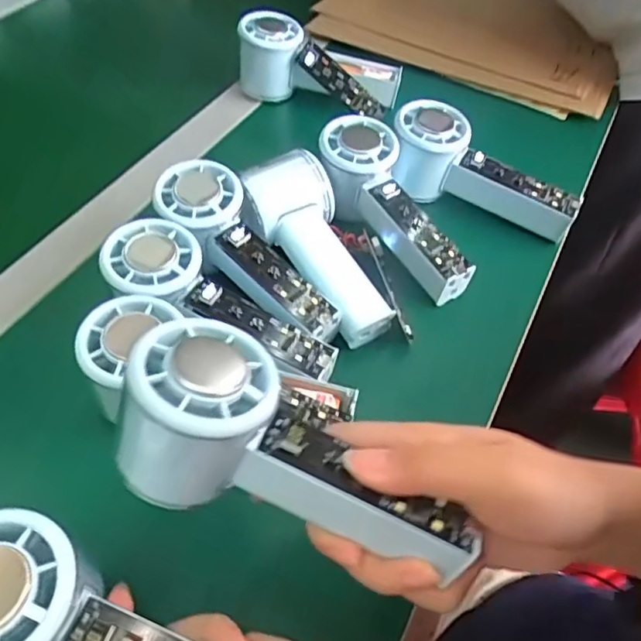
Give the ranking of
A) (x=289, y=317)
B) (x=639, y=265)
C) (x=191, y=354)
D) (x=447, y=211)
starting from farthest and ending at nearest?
1. (x=639, y=265)
2. (x=447, y=211)
3. (x=289, y=317)
4. (x=191, y=354)

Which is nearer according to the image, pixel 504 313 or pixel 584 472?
pixel 584 472

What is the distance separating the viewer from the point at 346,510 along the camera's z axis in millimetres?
225

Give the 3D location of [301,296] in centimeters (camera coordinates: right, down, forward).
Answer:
(-1.2, -1.5, 35.4)

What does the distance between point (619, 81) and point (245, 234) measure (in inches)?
17.89

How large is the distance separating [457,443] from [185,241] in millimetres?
207

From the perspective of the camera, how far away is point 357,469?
22.4 cm

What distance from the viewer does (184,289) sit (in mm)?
336

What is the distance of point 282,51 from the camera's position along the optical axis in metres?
0.49

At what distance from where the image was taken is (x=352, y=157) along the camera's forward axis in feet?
1.32

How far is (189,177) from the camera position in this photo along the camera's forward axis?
1.235 ft

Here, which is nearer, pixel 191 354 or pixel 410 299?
pixel 191 354

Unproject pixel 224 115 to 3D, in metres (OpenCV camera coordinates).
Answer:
(-0.093, -0.198, 0.553)

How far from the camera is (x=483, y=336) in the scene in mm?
393

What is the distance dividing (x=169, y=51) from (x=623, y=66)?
0.52 metres

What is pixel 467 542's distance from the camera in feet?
0.73

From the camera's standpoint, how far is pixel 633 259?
2.170 feet

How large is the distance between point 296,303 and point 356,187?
0.368 feet

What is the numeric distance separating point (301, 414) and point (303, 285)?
0.09 meters

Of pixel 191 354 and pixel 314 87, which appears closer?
pixel 191 354

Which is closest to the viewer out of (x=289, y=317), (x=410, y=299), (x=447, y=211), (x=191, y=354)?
(x=191, y=354)

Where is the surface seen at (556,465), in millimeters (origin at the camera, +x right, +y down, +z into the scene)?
(93, 57, 226)

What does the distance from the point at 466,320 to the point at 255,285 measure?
149 millimetres
